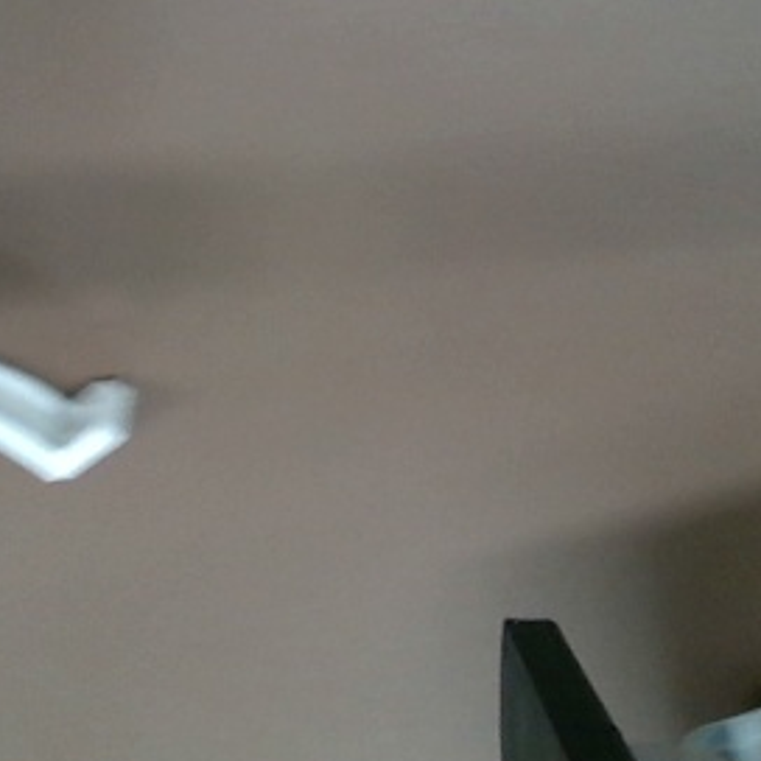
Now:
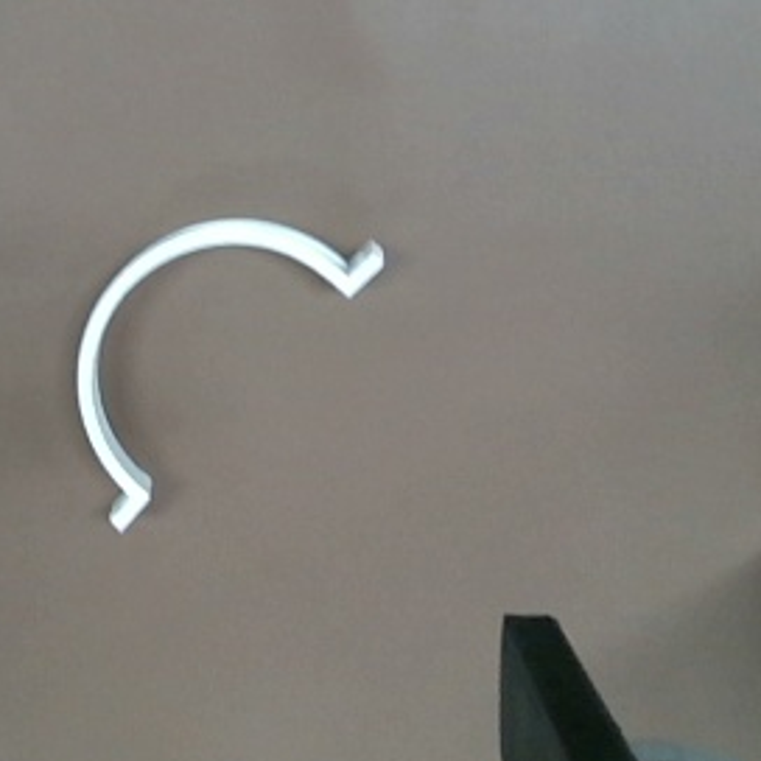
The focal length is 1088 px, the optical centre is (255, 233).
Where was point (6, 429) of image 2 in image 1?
out of view
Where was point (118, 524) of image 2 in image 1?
out of view
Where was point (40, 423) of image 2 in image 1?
out of view
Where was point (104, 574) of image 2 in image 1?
out of view
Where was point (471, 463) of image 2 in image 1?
[258, 660]
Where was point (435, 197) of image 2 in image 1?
[216, 308]
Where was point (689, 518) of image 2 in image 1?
hidden
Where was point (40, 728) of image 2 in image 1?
out of view
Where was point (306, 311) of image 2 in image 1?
out of view
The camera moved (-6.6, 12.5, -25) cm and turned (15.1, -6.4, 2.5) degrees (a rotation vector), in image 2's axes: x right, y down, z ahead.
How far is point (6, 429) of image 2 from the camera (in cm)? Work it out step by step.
Same point in image 1: out of view, so can't triangulate
Depth ≈ 57.6 cm
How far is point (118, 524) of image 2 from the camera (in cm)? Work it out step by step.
Same point in image 1: out of view, so can't triangulate
Depth ≈ 56.5 cm
